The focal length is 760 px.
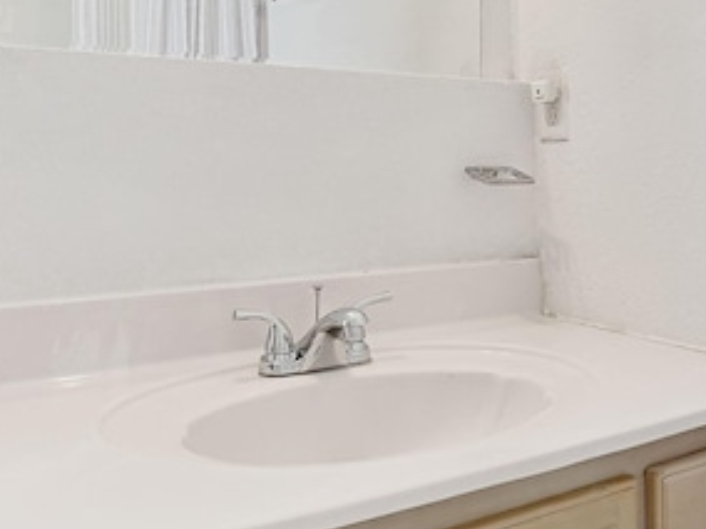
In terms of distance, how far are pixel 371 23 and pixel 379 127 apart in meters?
0.19

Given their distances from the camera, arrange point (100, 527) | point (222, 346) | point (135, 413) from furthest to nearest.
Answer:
point (222, 346), point (135, 413), point (100, 527)

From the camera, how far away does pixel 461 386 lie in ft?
3.62

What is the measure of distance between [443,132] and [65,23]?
59cm

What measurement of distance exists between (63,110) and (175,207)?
0.62 feet

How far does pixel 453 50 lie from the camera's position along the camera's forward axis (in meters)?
1.37

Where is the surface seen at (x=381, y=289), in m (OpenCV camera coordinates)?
(0.05, 0.04, 1.27)

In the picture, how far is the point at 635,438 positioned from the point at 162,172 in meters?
0.74

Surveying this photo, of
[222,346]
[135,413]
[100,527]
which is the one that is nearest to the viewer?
[100,527]

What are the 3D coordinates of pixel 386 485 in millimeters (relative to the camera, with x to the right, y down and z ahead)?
(34, 185, 678)

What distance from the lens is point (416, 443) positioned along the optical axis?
3.58 feet

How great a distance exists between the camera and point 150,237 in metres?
1.15

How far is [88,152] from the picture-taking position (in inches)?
43.8

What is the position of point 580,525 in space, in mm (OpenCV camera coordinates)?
(233, 265, 776)

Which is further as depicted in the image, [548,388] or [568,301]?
[568,301]

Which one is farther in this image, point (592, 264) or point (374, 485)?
point (592, 264)

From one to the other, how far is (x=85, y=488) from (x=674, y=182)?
84 cm

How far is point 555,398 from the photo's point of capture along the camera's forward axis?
0.94 metres

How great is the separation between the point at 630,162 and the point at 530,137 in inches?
10.2

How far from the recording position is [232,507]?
657 millimetres

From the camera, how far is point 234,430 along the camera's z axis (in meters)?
1.02

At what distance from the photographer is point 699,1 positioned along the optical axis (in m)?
1.01
